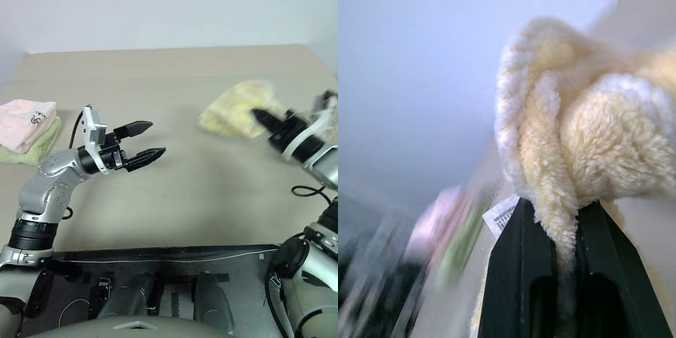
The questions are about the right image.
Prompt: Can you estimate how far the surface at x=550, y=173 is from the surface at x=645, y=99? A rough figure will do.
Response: 1 inch.

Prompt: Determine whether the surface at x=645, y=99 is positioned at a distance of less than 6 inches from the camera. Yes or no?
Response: Yes.

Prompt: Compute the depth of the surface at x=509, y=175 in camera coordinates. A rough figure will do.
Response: 3 inches.

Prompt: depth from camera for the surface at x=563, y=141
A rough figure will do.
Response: 3 inches.

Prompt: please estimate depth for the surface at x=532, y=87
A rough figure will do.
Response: 3 inches.

